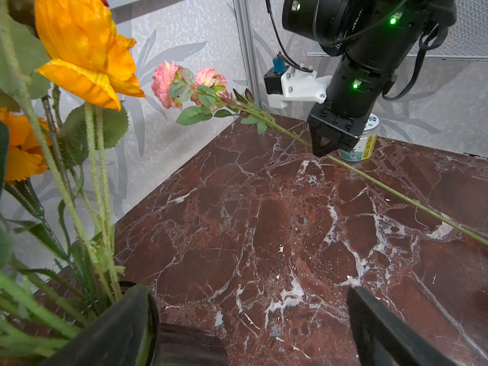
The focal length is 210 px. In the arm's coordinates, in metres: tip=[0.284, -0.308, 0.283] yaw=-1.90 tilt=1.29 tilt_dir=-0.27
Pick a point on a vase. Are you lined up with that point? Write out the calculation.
Vase: at (190, 345)
Where the gripper would land if lowered vertically: below the picture
Gap right in the picture ≈ -0.094 m
Gap up in the picture ≈ 0.013 m
Picture right, in the arm's axes = (cos(yaw), sin(yaw)) = (cos(-1.90), sin(-1.90)) = (-0.323, -0.946)
Picture up, in the arm's axes = (-sin(yaw), cos(yaw)) = (0.946, -0.323)
Move = gap right × picture right + gap up × picture up = -0.094 × (-0.323, -0.946) + 0.013 × (0.946, -0.323) = (0.043, 0.085) m
New position = tip + move = (0.284, -0.308) + (0.043, 0.085) = (0.327, -0.223) m
Length of the move = √(0.043² + 0.085²) = 0.095 m
Lined up (within 0.02 m)? 0.095 ≥ 0.02, so no
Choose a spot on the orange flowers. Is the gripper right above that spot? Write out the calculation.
Orange flowers: at (82, 47)
Where the gripper would land if lowered vertically: below the picture
Gap right in the picture ≈ -0.078 m
Gap up in the picture ≈ 0.098 m
Picture right, in the arm's axes = (cos(yaw), sin(yaw)) = (cos(-1.90), sin(-1.90)) = (-0.323, -0.946)
Picture up, in the arm's axes = (-sin(yaw), cos(yaw)) = (0.946, -0.323)
Move = gap right × picture right + gap up × picture up = -0.078 × (-0.323, -0.946) + 0.098 × (0.946, -0.323) = (0.118, 0.042) m
New position = tip + move = (0.284, -0.308) + (0.118, 0.042) = (0.402, -0.266) m
Length of the move = √(0.118² + 0.042²) = 0.125 m
Lined up (within 0.02 m)? 0.125 ≥ 0.02, so no
